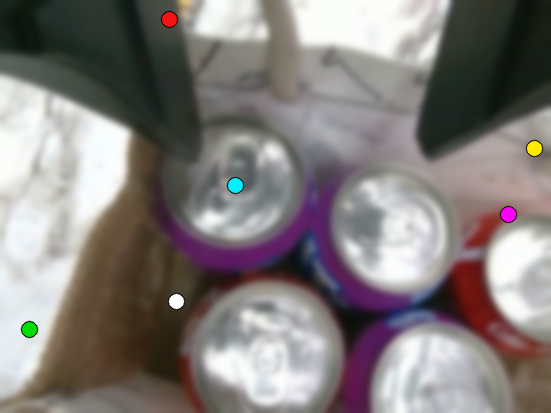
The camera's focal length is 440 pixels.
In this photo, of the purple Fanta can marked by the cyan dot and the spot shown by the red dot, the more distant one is the purple Fanta can marked by the cyan dot.
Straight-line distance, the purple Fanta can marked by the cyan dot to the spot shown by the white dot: 13 cm.
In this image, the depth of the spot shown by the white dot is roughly 26 cm.
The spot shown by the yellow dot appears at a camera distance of 17 cm.
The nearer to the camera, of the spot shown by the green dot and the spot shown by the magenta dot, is the spot shown by the magenta dot.
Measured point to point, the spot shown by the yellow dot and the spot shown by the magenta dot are 3 cm apart.
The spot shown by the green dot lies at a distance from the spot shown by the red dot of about 22 cm.
